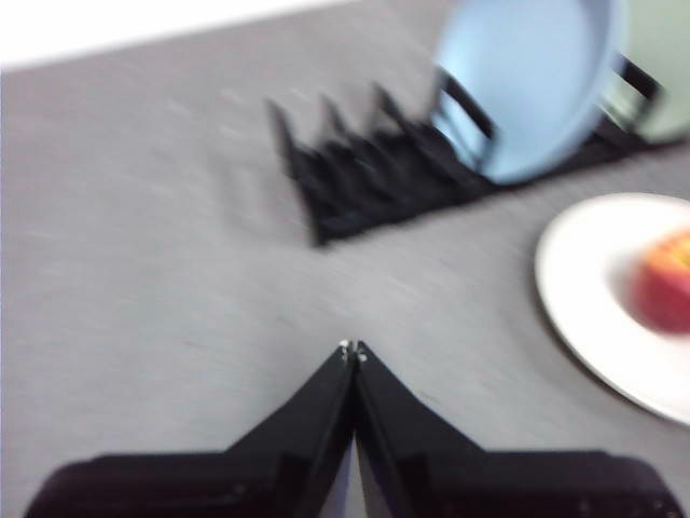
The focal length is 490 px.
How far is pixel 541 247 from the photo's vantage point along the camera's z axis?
43.6 centimetres

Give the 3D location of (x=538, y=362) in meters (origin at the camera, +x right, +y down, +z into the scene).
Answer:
(0.139, 0.077, 0.368)

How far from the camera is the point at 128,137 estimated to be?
580 mm

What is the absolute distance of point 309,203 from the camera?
48.1 centimetres

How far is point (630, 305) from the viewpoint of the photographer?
0.38 m

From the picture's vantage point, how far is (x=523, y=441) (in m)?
0.33

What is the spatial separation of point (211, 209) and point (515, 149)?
29.6cm

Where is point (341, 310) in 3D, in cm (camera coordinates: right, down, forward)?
(-1.0, 4.2, 40.6)

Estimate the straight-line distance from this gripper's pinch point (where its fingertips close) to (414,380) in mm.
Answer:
243

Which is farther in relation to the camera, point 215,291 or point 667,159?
point 667,159

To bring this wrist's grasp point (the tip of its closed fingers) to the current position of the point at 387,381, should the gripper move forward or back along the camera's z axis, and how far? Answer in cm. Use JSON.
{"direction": "back", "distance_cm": 2.7}

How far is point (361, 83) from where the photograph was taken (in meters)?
0.63

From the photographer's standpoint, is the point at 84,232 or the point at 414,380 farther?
the point at 84,232

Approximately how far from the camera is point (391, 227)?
46.2cm

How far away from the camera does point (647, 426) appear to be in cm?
33.4

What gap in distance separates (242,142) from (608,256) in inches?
15.54

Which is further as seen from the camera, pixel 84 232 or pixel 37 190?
pixel 37 190

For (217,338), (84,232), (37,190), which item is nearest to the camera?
(217,338)

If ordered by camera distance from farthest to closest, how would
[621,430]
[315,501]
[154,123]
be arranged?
[154,123] > [621,430] > [315,501]

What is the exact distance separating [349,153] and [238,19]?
1.287 ft

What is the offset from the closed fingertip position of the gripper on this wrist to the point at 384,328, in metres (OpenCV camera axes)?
(0.025, 0.028, 0.260)

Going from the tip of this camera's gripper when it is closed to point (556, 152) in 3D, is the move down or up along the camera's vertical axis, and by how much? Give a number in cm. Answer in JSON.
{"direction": "up", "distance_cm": 11.3}

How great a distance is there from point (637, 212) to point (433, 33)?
404 millimetres

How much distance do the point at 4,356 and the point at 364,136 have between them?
39.8 centimetres

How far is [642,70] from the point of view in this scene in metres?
0.48

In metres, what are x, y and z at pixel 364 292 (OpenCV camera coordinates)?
(0.010, 0.028, 0.416)

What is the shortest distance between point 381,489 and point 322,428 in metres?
0.01
